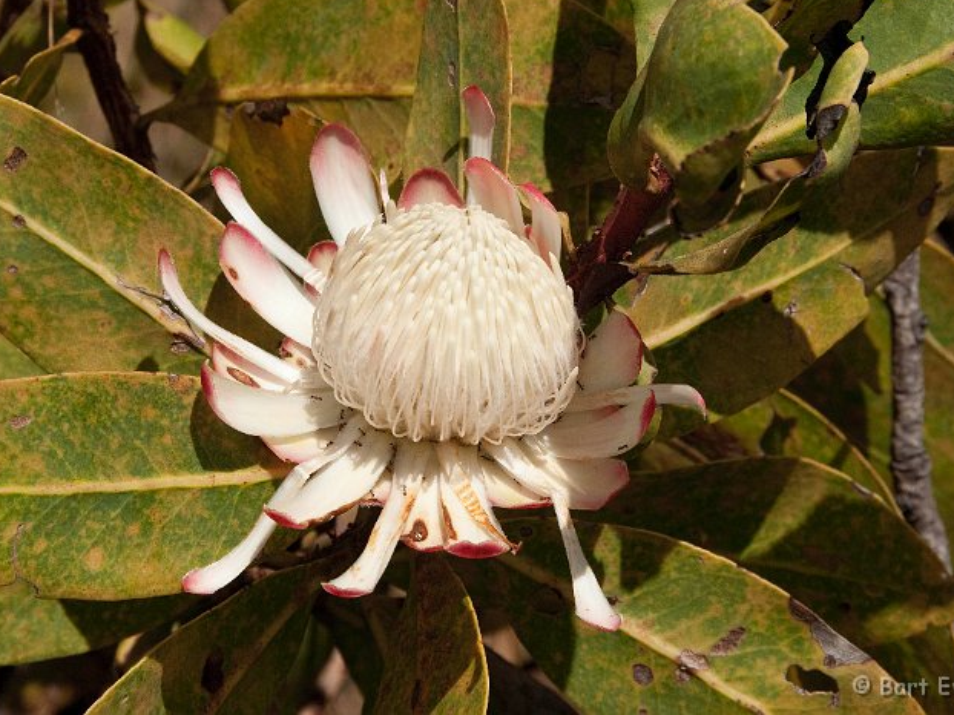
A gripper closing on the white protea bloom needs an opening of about 9 cm.
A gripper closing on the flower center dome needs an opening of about 4 cm.
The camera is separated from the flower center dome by 30 cm.
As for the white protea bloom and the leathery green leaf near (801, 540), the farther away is the leathery green leaf.
